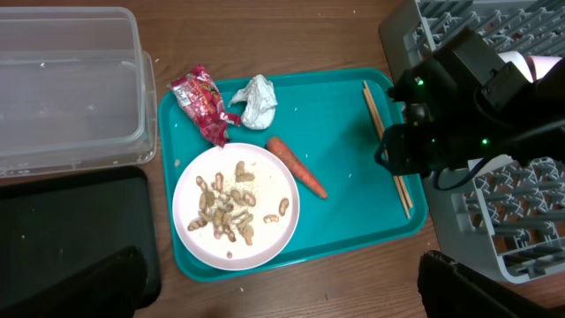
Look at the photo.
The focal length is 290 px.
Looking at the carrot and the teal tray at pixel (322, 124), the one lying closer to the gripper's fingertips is the carrot.
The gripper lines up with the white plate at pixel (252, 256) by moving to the left.
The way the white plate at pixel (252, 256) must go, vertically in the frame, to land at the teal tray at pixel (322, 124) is up.
